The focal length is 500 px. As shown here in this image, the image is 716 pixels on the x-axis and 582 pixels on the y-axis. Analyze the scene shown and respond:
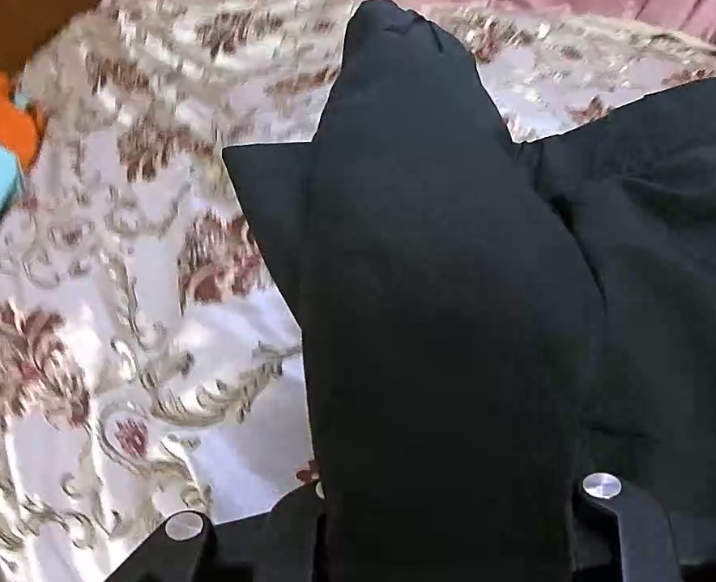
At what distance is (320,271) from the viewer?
4.09 inches

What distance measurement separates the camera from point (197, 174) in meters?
0.576

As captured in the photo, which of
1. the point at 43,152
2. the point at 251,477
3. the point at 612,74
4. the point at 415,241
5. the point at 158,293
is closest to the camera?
the point at 415,241

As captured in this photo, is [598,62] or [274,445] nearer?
[274,445]

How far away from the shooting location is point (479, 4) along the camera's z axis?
1020mm

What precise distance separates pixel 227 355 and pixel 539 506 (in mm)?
288

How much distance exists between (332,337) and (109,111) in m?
0.817

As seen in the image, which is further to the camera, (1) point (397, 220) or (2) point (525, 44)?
(2) point (525, 44)

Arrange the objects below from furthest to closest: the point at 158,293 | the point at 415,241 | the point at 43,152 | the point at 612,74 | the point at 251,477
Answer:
the point at 612,74 → the point at 43,152 → the point at 158,293 → the point at 251,477 → the point at 415,241

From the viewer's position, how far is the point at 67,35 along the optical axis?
847mm

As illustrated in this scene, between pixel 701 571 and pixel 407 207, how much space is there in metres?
0.091

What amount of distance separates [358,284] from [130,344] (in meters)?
0.404

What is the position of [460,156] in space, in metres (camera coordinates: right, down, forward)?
(0.024, -0.032, 0.116)

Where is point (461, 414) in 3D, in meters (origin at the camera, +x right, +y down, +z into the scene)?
(0.018, 0.023, 0.089)

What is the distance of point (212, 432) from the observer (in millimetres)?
306

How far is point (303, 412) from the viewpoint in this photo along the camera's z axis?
11.71 inches

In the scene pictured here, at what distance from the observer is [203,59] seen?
821 mm

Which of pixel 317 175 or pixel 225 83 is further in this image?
pixel 225 83

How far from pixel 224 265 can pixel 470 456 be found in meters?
0.375

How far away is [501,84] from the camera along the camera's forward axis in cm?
64.8

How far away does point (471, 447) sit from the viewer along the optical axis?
0.283 ft

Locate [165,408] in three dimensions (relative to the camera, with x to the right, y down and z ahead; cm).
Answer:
(-14.0, 8.2, 33.3)

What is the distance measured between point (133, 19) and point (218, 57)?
30.9 cm
